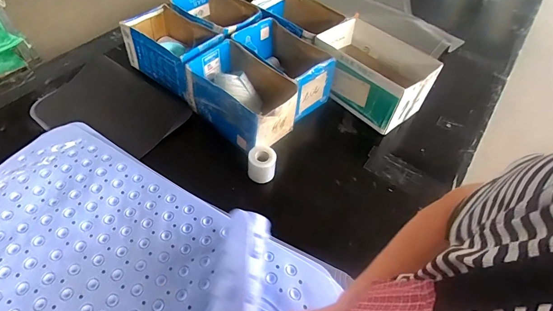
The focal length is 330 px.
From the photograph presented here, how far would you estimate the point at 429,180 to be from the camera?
0.843 meters

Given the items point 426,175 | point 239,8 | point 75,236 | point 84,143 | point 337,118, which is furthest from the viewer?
point 239,8

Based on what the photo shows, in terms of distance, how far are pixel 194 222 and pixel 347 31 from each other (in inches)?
28.49

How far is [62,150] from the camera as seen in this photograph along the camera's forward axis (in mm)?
756

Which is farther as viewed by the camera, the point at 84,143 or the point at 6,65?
the point at 6,65

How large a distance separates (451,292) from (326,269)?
42.2cm

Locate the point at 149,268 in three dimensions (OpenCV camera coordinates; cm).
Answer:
(-24.2, 21.4, 61.5)

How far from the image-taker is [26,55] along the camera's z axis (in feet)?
6.287

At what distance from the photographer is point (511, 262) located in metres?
0.242

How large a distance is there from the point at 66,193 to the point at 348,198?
633mm

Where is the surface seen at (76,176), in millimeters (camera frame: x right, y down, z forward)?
(-459, 49, 714)

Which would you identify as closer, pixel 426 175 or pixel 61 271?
pixel 61 271

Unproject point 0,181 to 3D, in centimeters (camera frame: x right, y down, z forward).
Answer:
(-62.3, 5.9, 69.0)

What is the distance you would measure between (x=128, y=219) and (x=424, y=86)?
779 mm

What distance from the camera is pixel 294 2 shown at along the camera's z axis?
113.0 centimetres

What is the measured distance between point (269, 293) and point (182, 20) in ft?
2.719

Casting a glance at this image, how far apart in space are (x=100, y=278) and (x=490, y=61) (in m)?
1.411

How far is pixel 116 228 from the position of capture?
65.7 cm

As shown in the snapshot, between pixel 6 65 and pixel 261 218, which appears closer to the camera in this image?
pixel 261 218

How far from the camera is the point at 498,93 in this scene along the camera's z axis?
1.068m

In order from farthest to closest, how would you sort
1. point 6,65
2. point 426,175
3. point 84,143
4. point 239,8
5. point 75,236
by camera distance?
1. point 6,65
2. point 239,8
3. point 426,175
4. point 84,143
5. point 75,236

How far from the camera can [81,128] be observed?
2.675 feet

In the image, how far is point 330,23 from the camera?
109.5 centimetres
